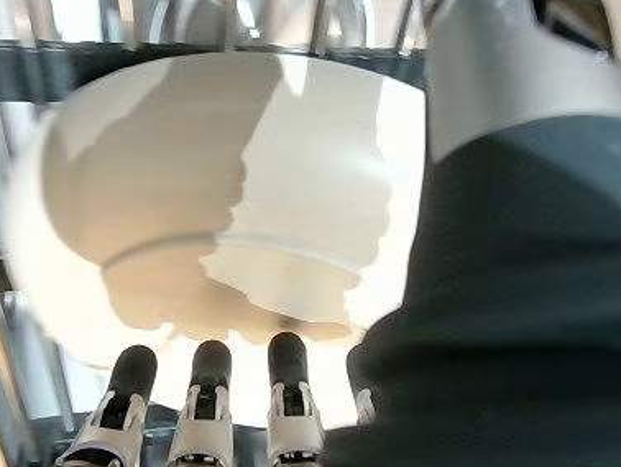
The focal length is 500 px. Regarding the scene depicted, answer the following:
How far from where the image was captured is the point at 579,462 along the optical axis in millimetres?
48

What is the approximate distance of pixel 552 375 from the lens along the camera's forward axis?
52mm

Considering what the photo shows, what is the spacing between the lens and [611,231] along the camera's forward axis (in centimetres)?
5.7

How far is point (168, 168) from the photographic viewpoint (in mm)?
134

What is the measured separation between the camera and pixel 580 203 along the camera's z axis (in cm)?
5.9

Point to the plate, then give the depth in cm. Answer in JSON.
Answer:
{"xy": [217, 193], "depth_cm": 13.6}
